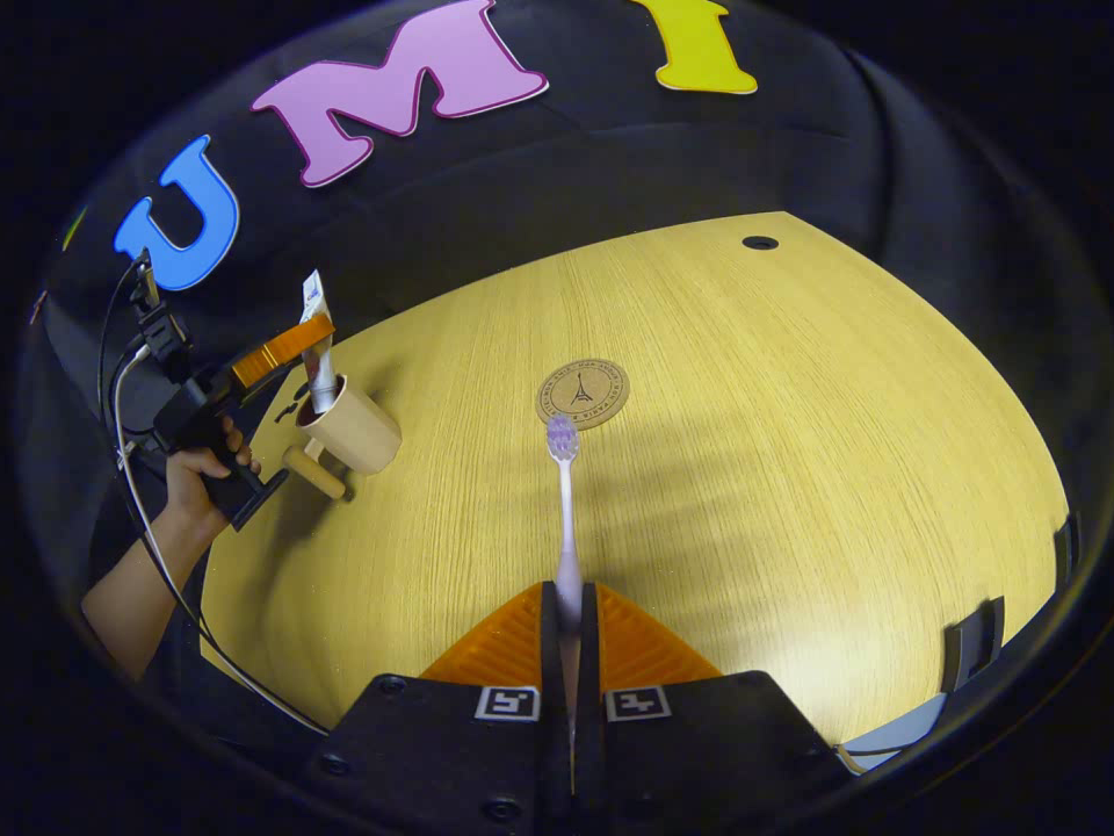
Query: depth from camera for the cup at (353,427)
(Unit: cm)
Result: Roughly 33.7 cm
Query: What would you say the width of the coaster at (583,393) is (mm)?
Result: Roughly 91 mm
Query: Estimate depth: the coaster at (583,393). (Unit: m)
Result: Roughly 0.350 m
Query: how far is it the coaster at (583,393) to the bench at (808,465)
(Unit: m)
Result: Roughly 0.212 m
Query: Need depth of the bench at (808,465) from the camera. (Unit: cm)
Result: Roughly 22.4 cm
